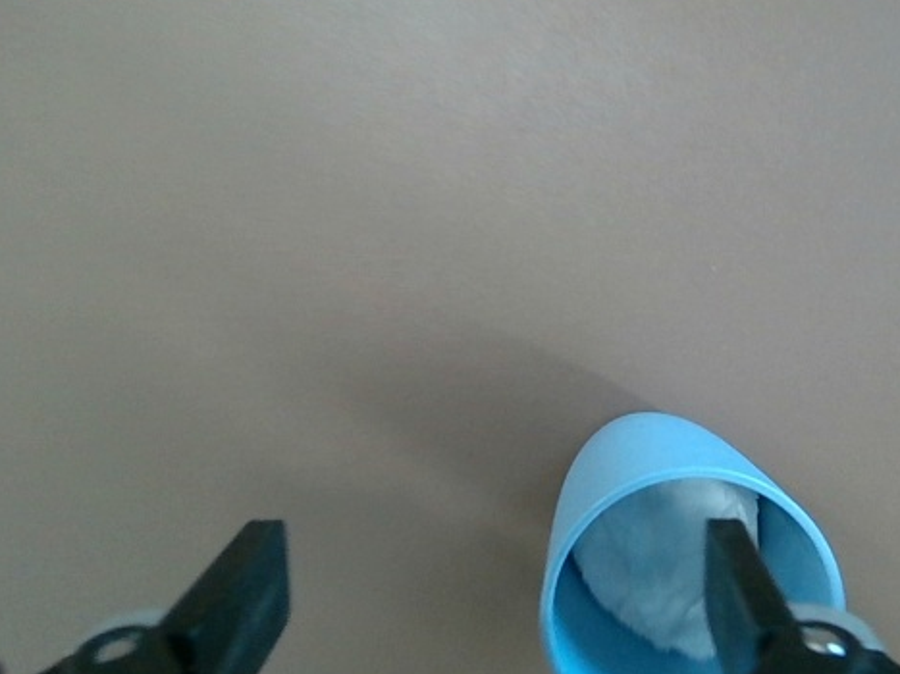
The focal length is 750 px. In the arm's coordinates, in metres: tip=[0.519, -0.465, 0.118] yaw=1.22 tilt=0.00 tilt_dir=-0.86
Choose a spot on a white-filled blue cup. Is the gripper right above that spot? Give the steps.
White-filled blue cup: pixel (608, 667)
Spot straight below the gripper: (518, 385)
Offset right in the image ≈ 0.028 m
Offset up in the image ≈ -0.065 m
Image right, in the arm's axes = (cos(yaw), sin(yaw)) = (cos(1.22), sin(1.22)) = (0.344, 0.939)
Image up, in the arm's axes = (-sin(yaw), cos(yaw)) = (-0.939, 0.344)
Move = offset right × image right + offset up × image up = 0.028 × (0.344, 0.939) + (-0.065) × (-0.939, 0.344) = (0.071, 0.004) m
Target = tip + move = (0.519, -0.465) + (0.071, 0.004) = (0.590, -0.461) m
Length of the move = √(0.071² + 0.004²) = 0.071 m
Lined up (within 0.02 m)? 0.071 ≥ 0.02, so no
